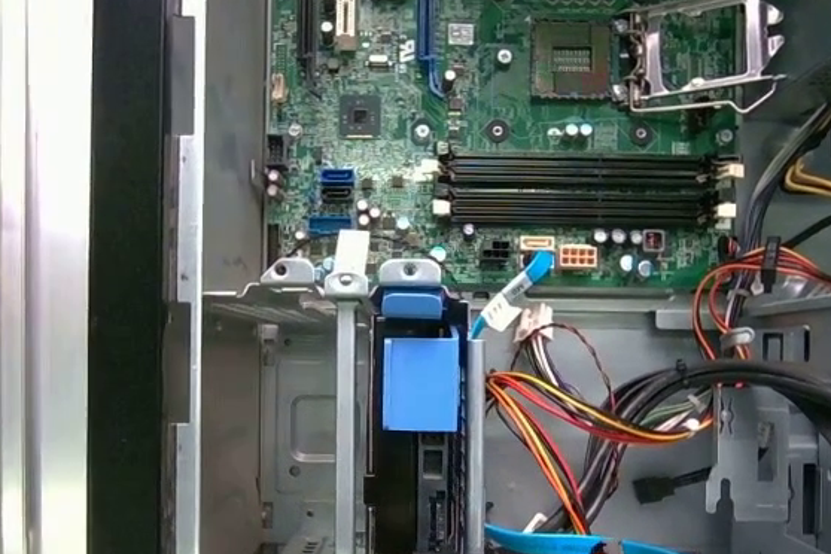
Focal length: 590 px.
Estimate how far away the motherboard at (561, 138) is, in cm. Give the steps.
Actual span ~ 24.2 cm
Edges: (269, 136), (736, 140)
Apparent span = sqrt((736 - 269)**2 + (140 - 136)**2) = 467 px
Distance = focal length * actual span / apparent span = 590 * 24.2 / 467 = 30.6 cm
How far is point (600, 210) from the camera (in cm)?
29.9
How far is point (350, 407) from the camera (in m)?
0.170
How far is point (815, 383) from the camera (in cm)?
22.5
